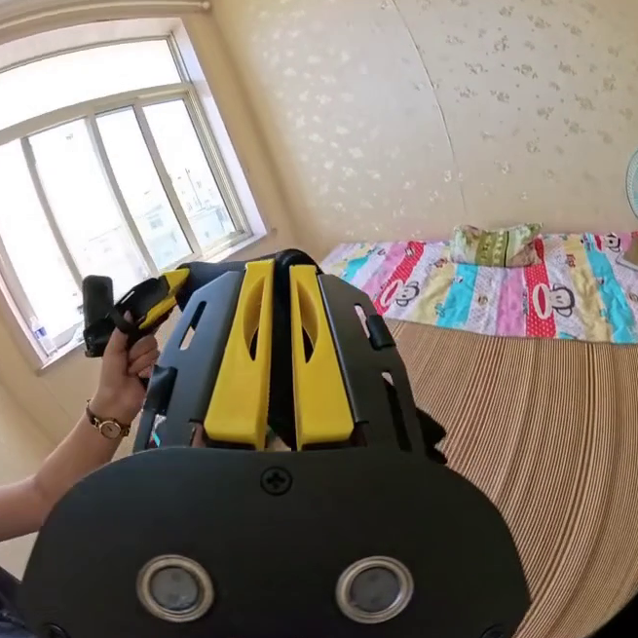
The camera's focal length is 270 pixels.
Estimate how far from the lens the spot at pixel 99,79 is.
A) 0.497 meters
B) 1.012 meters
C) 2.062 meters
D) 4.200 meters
B
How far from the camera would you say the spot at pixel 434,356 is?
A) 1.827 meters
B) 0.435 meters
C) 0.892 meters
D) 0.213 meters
C
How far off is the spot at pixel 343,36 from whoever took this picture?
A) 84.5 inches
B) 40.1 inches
B
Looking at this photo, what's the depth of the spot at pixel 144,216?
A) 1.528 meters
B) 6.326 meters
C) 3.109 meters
A
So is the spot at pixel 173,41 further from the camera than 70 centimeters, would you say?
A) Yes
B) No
A
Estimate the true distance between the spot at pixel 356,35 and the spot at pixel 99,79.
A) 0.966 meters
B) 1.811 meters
B
